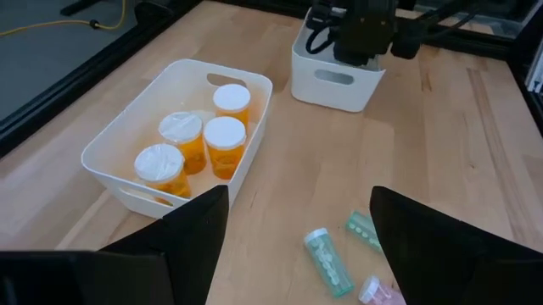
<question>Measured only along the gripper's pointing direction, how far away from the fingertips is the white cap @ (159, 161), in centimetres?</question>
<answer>Still 14.8 centimetres.</answer>
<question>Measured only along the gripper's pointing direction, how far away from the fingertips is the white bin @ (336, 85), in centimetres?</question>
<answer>Still 32.2 centimetres.</answer>
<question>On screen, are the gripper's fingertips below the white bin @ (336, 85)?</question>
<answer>Yes.</answer>
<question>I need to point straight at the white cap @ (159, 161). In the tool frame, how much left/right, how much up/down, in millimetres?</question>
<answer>The gripper should go 121 millimetres to the left and 40 millimetres down.</answer>
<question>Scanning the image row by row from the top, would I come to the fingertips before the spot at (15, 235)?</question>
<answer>Yes.</answer>
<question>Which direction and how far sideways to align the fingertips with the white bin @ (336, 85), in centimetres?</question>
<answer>From here, 8.1 centimetres to the right.</answer>
